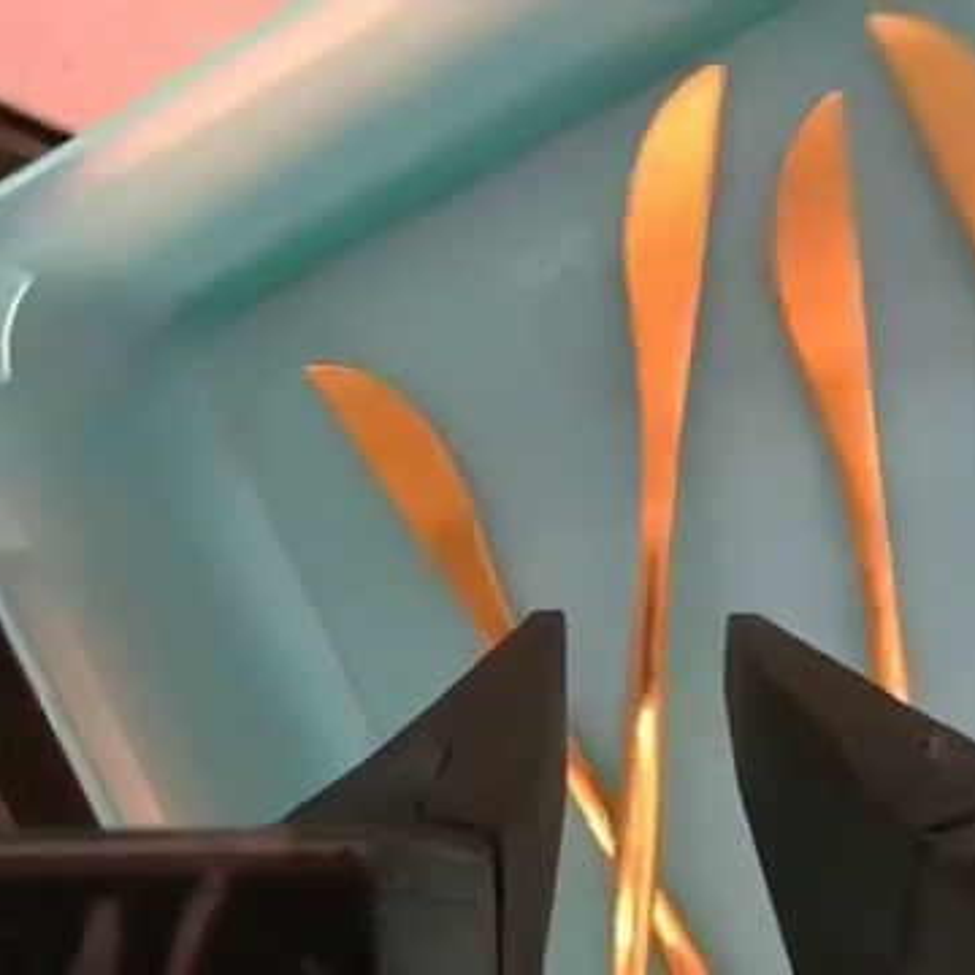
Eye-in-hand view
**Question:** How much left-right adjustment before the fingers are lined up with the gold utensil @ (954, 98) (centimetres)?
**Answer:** 5.9 to the right

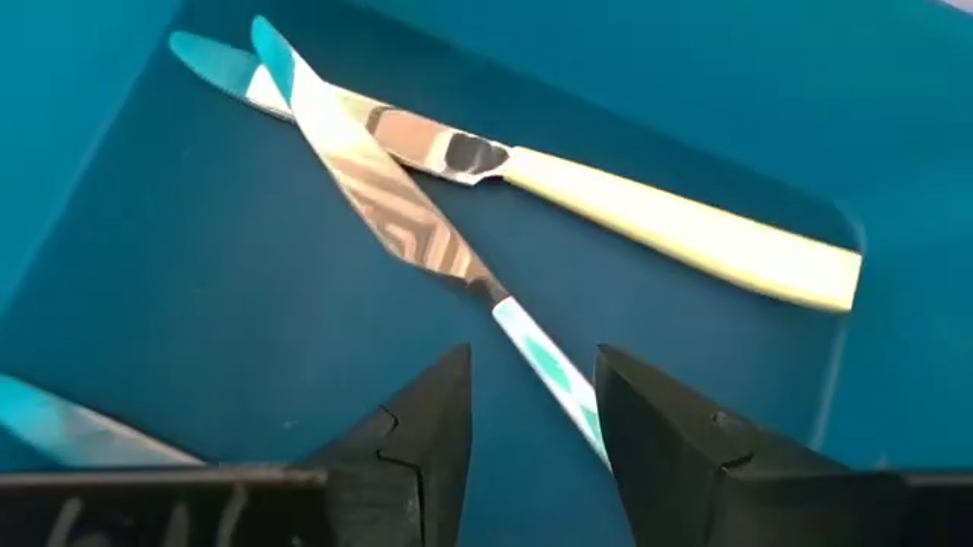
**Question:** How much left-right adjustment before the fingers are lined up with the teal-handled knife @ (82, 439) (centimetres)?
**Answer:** 11.1 to the left

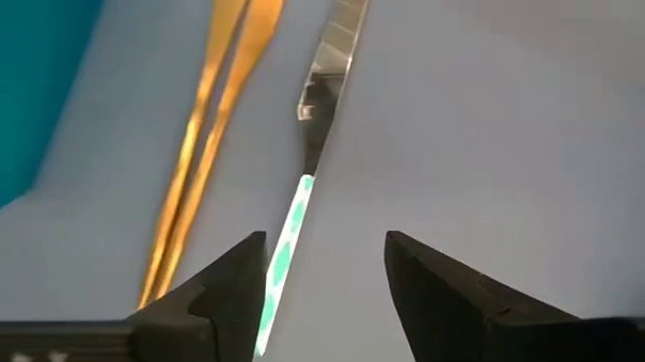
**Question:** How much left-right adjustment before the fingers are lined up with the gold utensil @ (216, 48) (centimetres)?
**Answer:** 5.5 to the left

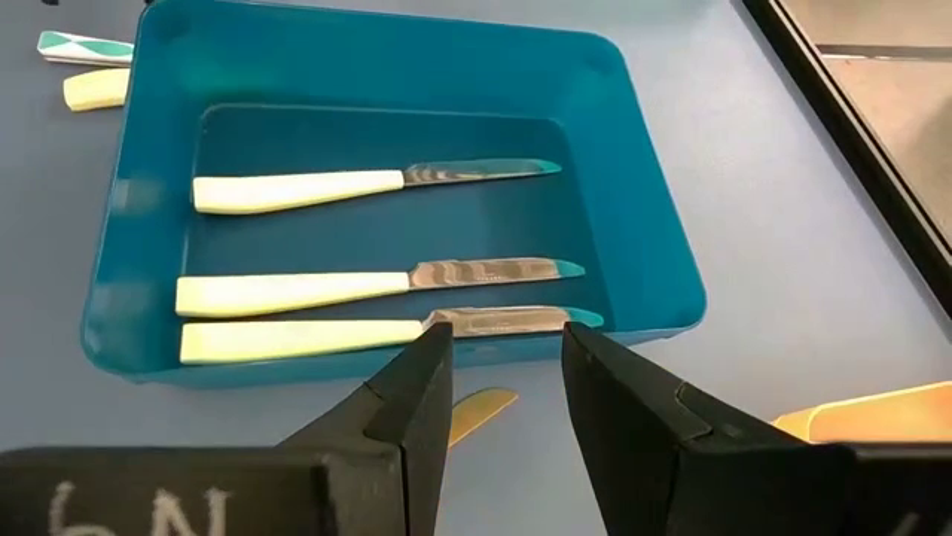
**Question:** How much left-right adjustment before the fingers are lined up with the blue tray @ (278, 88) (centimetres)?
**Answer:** 12.7 to the left

